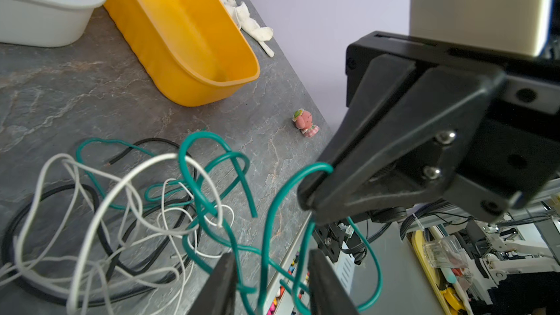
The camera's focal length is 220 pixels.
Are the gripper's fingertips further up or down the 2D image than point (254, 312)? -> up
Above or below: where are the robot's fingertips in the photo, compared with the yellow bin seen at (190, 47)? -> below
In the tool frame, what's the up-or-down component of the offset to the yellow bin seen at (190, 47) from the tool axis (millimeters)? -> up: 50 mm
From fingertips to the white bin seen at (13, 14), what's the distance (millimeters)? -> 241 mm
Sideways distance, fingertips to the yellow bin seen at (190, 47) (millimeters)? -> left: 120 mm
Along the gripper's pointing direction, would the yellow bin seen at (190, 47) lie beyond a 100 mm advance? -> yes
